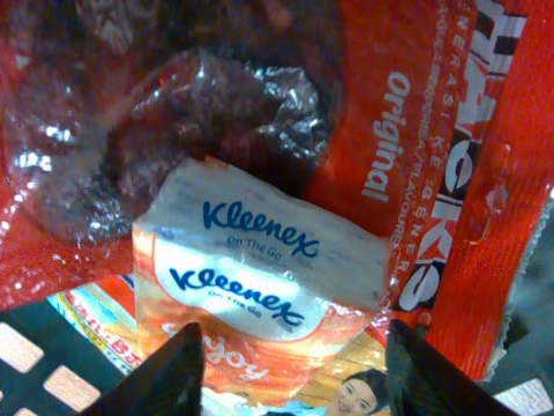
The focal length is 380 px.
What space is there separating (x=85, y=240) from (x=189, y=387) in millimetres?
44

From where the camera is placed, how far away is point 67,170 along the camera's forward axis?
89 millimetres

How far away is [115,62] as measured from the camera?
0.275 feet

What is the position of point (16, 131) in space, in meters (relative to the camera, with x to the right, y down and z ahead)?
(-0.059, -0.017, 0.088)

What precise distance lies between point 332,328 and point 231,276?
24mm

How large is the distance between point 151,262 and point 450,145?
3.06 inches

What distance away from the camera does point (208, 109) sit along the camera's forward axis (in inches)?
3.33

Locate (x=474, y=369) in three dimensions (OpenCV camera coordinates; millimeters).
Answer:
(61, 50, 112)

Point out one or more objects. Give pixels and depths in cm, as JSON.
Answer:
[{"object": "red bag", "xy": [443, 138], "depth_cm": 9.3}, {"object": "Kleenex pack", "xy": [262, 272], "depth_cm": 7.4}]

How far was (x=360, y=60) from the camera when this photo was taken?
8.5 cm

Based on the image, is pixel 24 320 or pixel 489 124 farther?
pixel 24 320

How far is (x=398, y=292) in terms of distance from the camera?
10.1 cm

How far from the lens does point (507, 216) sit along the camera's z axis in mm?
104

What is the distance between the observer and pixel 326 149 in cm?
8.6

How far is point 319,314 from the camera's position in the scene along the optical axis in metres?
0.077

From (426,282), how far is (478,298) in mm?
19

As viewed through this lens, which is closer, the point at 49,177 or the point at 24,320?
the point at 49,177

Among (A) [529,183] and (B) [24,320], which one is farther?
(B) [24,320]
